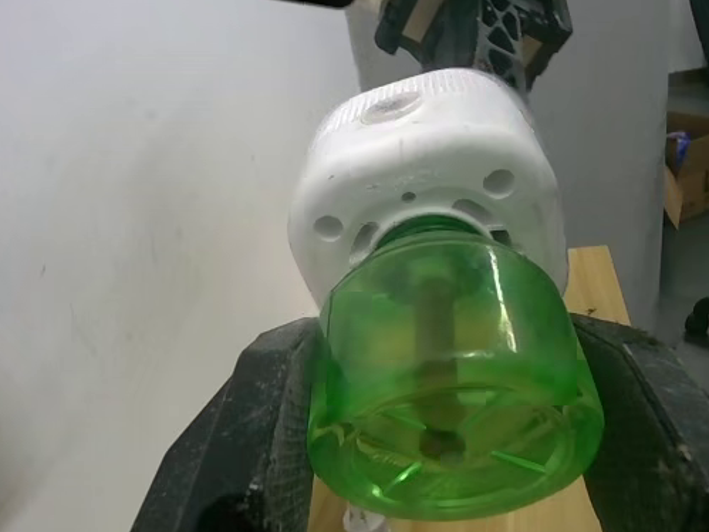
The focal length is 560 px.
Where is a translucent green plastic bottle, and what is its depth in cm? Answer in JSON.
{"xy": [456, 406], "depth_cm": 7.4}
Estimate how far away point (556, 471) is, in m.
0.081
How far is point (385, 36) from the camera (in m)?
0.174
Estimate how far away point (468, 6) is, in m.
0.152
